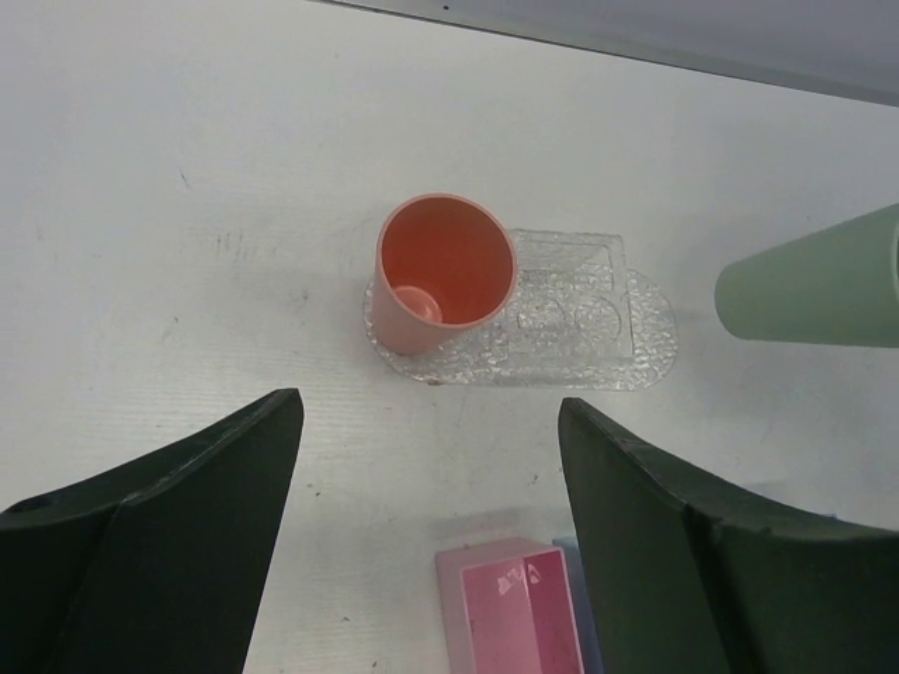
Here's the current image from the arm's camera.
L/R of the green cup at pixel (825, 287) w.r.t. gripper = right
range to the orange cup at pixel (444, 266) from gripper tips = 0.276 metres
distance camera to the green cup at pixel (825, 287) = 0.321 metres
